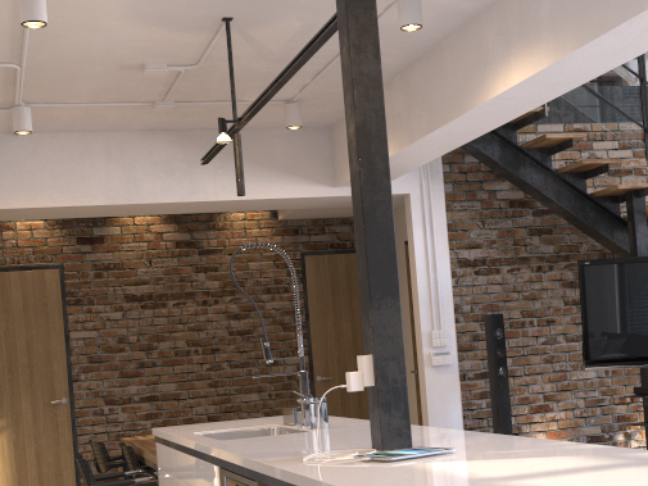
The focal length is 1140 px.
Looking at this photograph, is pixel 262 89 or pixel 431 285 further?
pixel 431 285

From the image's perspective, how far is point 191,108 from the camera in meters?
7.47

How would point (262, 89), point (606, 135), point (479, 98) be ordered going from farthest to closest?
point (606, 135), point (262, 89), point (479, 98)

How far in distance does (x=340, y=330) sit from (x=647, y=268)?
121 inches

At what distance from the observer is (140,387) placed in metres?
9.56

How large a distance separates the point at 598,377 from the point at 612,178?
158cm

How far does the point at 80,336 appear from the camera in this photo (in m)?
9.47

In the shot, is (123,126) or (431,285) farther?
(431,285)

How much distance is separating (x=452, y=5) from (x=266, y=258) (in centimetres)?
464

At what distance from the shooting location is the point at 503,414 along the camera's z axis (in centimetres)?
811

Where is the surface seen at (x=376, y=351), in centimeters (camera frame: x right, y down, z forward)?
(16, 33, 344)

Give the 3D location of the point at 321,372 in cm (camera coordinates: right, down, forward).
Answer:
(-2, 115, 1000)

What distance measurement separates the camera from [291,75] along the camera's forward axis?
4.54 m

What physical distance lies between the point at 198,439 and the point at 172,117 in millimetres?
3480

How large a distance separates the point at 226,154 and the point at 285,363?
8.02ft

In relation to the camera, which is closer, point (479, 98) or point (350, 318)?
point (479, 98)

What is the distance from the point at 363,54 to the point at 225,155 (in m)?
4.72

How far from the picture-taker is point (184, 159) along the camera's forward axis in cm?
810

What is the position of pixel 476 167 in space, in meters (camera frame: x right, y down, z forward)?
(1.16, -0.57, 8.71)

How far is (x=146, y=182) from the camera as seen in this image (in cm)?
801

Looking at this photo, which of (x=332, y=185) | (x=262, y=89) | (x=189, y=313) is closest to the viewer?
(x=262, y=89)

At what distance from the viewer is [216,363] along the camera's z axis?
976cm

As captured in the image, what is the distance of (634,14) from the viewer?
14.7ft
